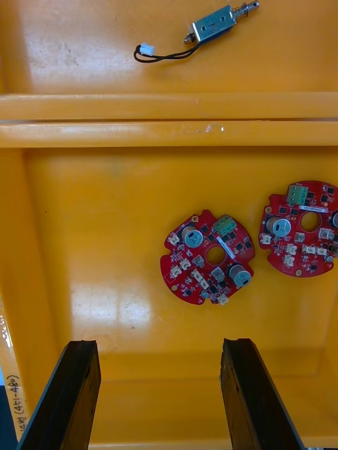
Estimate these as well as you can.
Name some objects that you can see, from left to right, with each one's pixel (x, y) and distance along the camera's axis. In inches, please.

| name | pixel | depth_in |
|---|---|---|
| yellow plastic bin | [103, 152] | 9.4 |
| red circuit board | [186, 271] | 10.4 |
| red circuit board | [303, 253] | 10.1 |

